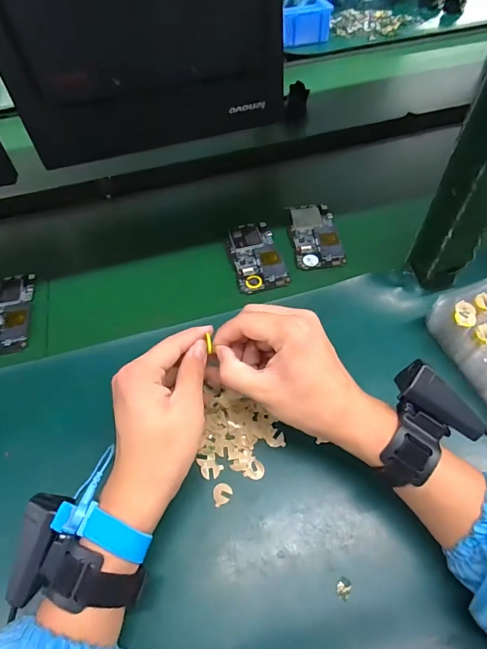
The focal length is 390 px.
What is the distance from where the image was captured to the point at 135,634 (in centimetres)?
30.2

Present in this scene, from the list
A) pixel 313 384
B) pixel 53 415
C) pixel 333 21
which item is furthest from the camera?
pixel 333 21

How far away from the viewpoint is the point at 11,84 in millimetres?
487

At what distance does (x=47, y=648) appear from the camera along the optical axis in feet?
0.794

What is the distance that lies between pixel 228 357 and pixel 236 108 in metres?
0.431

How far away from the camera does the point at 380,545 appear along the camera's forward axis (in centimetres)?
33.3

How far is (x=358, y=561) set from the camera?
1.068ft

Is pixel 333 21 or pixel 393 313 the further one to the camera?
pixel 333 21

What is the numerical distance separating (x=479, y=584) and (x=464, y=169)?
1.093 feet

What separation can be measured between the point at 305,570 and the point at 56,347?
1.152 ft

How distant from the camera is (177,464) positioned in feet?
0.958

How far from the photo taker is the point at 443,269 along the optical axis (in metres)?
0.436

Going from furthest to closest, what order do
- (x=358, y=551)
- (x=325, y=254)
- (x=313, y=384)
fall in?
1. (x=325, y=254)
2. (x=358, y=551)
3. (x=313, y=384)

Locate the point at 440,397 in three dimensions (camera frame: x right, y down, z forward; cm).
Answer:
(15.4, 5.7, 30.5)

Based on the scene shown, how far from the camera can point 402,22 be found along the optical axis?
100.2cm

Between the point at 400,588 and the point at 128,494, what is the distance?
0.232 metres

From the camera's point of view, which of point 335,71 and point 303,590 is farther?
point 335,71

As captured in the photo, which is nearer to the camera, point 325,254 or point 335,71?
point 325,254

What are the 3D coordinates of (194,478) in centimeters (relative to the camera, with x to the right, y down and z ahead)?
(-4.5, 14.3, 36.2)

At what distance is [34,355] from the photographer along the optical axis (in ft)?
1.478

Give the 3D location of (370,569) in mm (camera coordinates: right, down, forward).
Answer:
(105, 203, 323)

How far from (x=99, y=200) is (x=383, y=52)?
740 millimetres

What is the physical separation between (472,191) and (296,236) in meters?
0.237
